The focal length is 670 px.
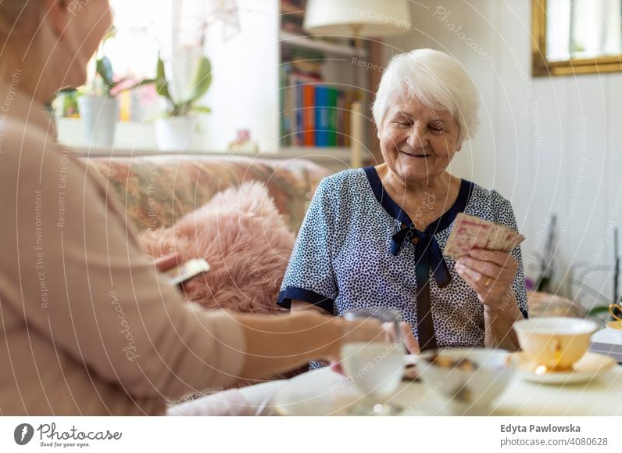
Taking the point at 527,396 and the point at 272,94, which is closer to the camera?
the point at 527,396

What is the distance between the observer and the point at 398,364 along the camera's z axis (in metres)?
0.67

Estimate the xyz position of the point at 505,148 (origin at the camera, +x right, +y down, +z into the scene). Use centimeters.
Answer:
(28, -11, 96)

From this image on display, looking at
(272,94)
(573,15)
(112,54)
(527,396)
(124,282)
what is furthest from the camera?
(272,94)

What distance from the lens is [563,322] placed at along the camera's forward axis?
741mm

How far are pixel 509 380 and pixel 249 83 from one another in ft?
4.29

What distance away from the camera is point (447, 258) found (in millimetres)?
885

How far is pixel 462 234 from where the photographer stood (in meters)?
0.82

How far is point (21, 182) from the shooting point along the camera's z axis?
563 millimetres

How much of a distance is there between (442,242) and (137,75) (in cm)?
96

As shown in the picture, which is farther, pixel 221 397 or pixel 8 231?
pixel 221 397

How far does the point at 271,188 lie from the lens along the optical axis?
1314mm

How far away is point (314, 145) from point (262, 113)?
0.63 m

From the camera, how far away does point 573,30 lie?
1.07 metres

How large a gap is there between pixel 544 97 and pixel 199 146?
1.02 m

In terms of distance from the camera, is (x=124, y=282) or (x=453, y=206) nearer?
(x=124, y=282)

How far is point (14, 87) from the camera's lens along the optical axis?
617mm

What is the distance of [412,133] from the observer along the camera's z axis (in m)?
0.89

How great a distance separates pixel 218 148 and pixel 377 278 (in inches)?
35.1

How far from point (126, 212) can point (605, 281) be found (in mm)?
748

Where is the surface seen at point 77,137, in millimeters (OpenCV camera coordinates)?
(-520, -199, 1488)

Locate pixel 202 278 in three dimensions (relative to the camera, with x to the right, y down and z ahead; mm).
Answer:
(-174, 83, 1074)

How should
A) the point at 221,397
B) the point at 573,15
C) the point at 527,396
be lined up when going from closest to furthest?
the point at 527,396, the point at 221,397, the point at 573,15
